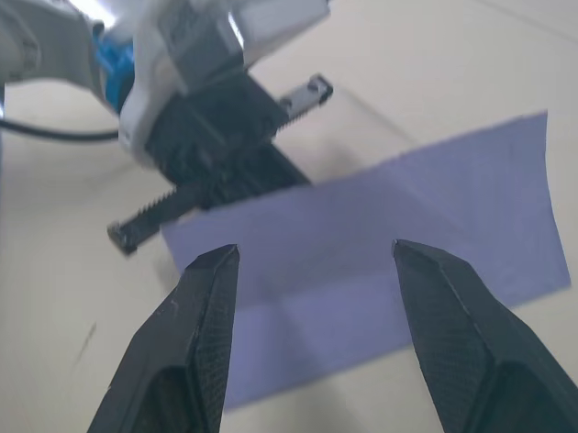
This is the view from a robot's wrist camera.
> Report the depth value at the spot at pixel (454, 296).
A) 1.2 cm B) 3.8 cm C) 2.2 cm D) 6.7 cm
D) 6.7 cm
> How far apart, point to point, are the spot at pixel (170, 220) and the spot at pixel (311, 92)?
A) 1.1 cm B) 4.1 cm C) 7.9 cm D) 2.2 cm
C) 7.9 cm
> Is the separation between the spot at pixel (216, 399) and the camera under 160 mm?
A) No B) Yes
B) Yes
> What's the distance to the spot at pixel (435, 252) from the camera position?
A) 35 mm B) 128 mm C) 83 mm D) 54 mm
C) 83 mm
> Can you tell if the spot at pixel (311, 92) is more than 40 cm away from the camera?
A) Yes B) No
B) No
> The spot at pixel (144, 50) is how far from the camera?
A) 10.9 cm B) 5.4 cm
A) 10.9 cm
